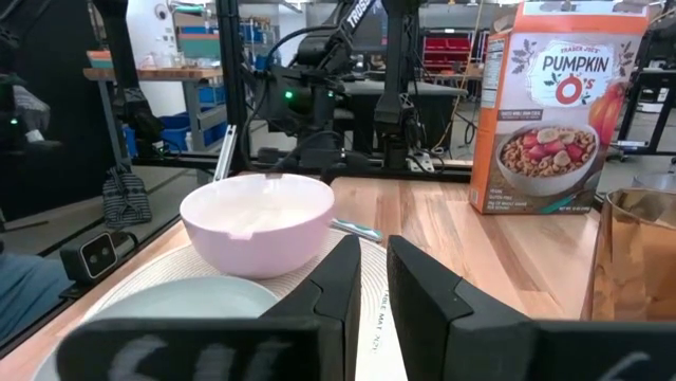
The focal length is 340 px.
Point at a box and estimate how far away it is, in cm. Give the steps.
Position in the image: (560, 57)
Endpoints: (481, 100), (618, 115)
Size in pixels = √((618 − 481)² + (115 − 100)²) = 138 px
Physical size ≈ 21.6 cm
Distance = focal length × physical size / size in pixels = 340 × 21.6 / 138 = 53.2 cm
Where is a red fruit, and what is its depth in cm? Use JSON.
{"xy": [574, 149], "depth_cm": 57.1}
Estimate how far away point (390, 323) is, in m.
0.358
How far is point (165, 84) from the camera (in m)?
3.381
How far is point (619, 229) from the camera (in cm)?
25.4
